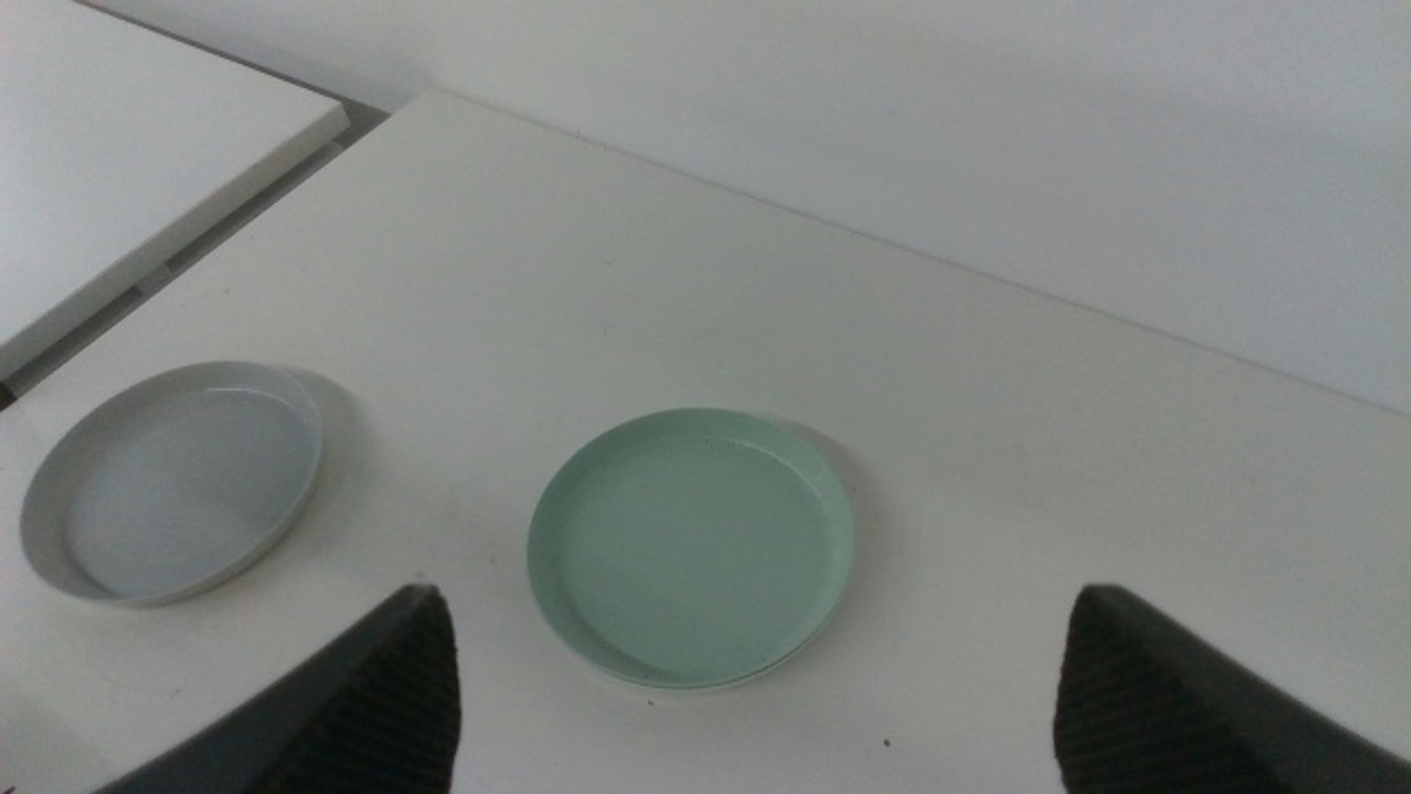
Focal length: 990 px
check: width of the pale mint green bowl at (688, 548) < 40 cm? Return a boolean.
True
What is the depth value of the pale mint green bowl at (688, 548)?
I'd say 58 cm.
Report the point-to-point distance between the light grey-blue bowl at (170, 479) and the pale mint green bowl at (688, 548).
roughly 34 cm
